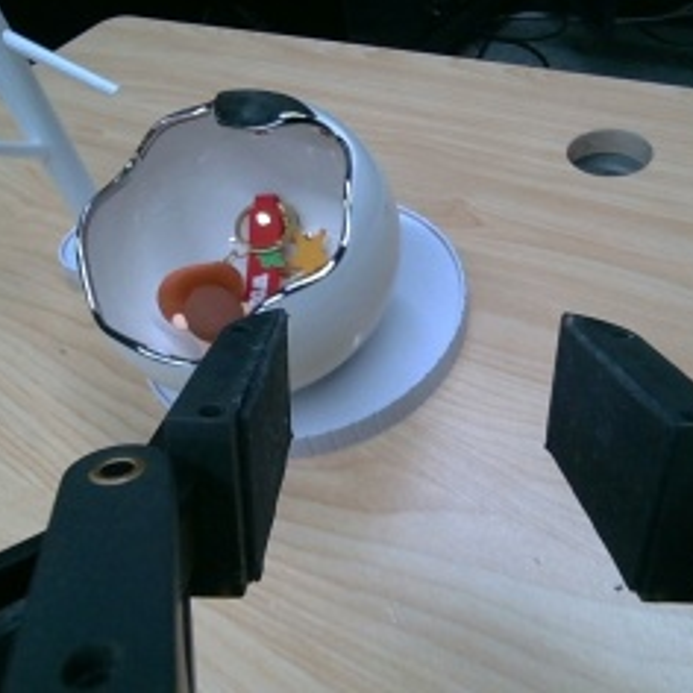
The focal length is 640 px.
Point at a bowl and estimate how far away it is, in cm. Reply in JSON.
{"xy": [242, 221], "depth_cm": 32.4}
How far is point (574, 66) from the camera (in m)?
1.625
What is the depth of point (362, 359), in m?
0.294
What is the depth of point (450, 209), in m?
0.375
